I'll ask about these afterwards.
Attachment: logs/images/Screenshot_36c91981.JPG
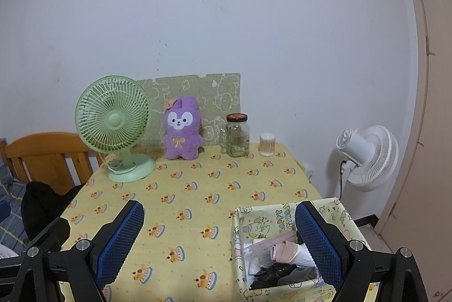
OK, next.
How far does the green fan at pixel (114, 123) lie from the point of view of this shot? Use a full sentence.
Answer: Seen from the camera, the green fan at pixel (114, 123) lies at a depth of 45.5 cm.
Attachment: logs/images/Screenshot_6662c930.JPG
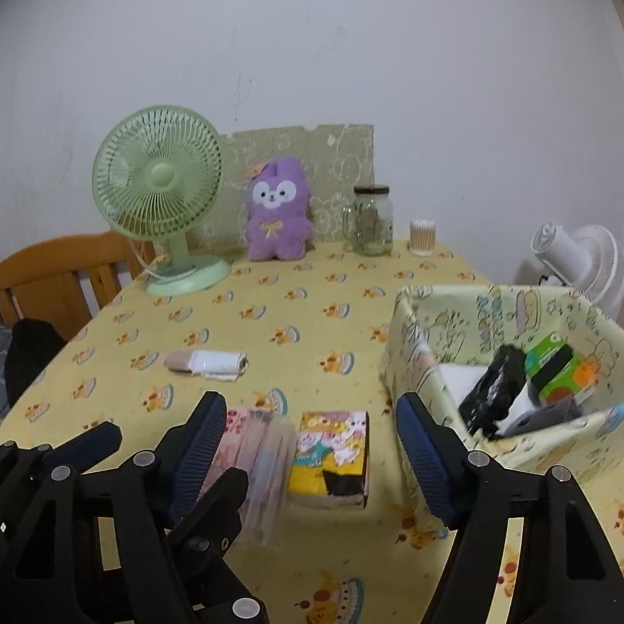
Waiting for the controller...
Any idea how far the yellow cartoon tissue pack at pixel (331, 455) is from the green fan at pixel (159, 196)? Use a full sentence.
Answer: The actual distance between the yellow cartoon tissue pack at pixel (331, 455) and the green fan at pixel (159, 196) is close to 40.7 cm.
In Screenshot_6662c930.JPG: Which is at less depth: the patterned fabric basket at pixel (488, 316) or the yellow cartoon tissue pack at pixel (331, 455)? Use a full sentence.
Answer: Between the patterned fabric basket at pixel (488, 316) and the yellow cartoon tissue pack at pixel (331, 455), the lens is nearest to the yellow cartoon tissue pack.
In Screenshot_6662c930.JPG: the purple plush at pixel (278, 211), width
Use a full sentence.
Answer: The real-world width of the purple plush at pixel (278, 211) is close to 12.4 cm.
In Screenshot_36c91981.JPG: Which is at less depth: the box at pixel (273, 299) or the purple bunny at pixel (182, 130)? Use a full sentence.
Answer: Out of the box at pixel (273, 299) and the purple bunny at pixel (182, 130), closest to the camera is the box.
